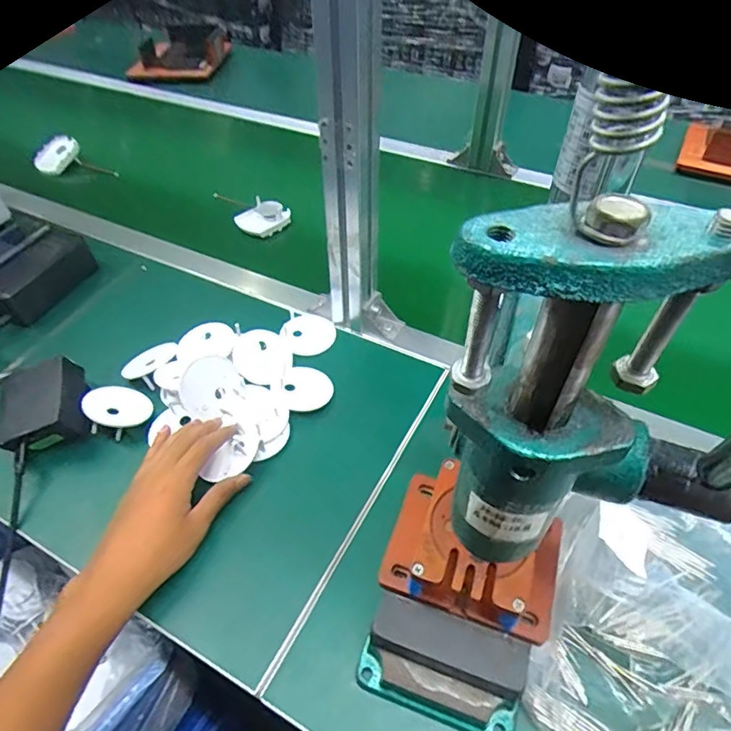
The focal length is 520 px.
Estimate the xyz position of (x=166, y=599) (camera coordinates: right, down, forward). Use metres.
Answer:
(-0.153, 0.180, 0.395)

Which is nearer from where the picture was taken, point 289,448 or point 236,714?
point 289,448

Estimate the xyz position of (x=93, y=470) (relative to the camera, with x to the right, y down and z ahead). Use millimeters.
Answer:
(-261, 101, 494)

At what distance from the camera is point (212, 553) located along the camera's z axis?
16.44 inches

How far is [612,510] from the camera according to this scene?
1.221ft

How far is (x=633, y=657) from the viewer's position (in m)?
0.37

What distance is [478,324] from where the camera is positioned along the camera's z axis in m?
0.16

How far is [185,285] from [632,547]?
2.075 feet

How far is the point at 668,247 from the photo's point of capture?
12.9cm

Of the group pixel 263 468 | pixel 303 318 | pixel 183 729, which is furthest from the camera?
pixel 183 729

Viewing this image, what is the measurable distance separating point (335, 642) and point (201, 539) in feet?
0.44

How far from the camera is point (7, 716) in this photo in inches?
13.08

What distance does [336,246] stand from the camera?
0.51 m

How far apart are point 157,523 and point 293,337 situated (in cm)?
25.5

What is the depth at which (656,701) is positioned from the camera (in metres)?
0.35

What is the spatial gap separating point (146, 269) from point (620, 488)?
61.4 cm

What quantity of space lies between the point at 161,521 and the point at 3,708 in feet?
0.47

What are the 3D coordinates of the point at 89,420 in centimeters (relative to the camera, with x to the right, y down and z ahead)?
(-25.7, 5.1, 48.0)

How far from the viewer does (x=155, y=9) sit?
2.14 m

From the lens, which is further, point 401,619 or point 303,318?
point 303,318

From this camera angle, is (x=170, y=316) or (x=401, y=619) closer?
(x=401, y=619)

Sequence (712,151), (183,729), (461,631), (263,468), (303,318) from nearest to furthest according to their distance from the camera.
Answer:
1. (461,631)
2. (263,468)
3. (303,318)
4. (183,729)
5. (712,151)

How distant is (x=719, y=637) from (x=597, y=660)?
9.0 cm
